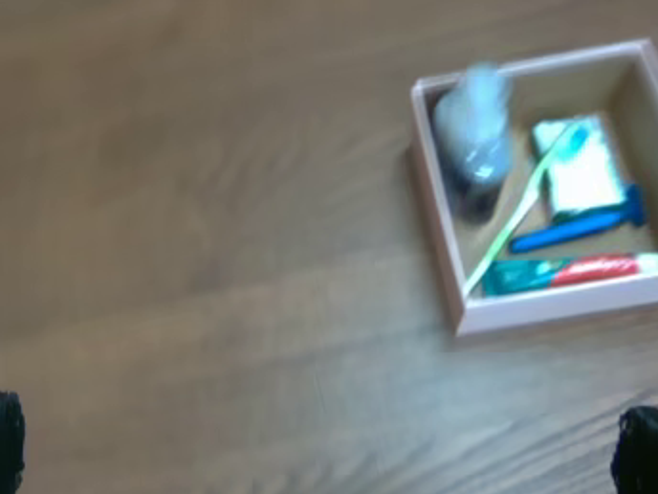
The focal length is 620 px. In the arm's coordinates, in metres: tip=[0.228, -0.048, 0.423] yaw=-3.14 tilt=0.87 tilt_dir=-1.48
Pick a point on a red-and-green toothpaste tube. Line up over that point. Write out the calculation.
Red-and-green toothpaste tube: pixel (515, 274)
Spot straight below the gripper: (372, 467)
Error right in the image: about 0.117 m
Error up in the image: about 0.141 m
Image right, in the arm's axes = (cos(yaw), sin(yaw)) = (cos(-3.14), sin(-3.14)) = (-1.000, -0.002)
Image up, in the arm's axes = (-sin(yaw), cos(yaw)) = (0.002, -1.000)
Move = error right * image right + error up * image up = 0.117 * (-1.000, -0.002) + 0.141 * (0.002, -1.000) = (-0.117, -0.141) m
Goal = tip + move = (0.228, -0.048) + (-0.117, -0.141) = (0.111, -0.189) m
Length of the move = sqrt((-0.117)^2 + (-0.141)^2) = 0.183 m
Already lined up (within 0.02 m)? 0.183 >= 0.02, so no
